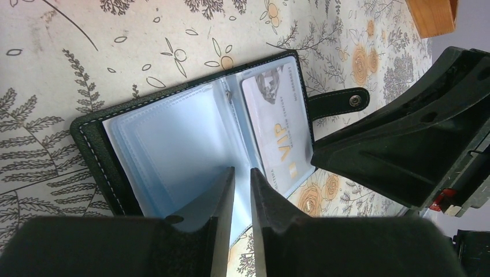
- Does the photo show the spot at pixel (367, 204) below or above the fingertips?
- In the photo, the spot at pixel (367, 204) is below the fingertips.
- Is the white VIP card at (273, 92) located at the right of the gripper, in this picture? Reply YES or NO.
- YES
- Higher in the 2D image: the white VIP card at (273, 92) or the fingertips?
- The white VIP card at (273, 92) is higher in the 2D image.
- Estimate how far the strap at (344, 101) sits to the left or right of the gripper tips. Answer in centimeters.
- Just about 8.2cm to the right.
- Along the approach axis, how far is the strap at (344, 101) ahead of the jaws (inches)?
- Around 2.9in to go.
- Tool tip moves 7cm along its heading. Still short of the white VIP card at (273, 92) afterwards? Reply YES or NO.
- NO
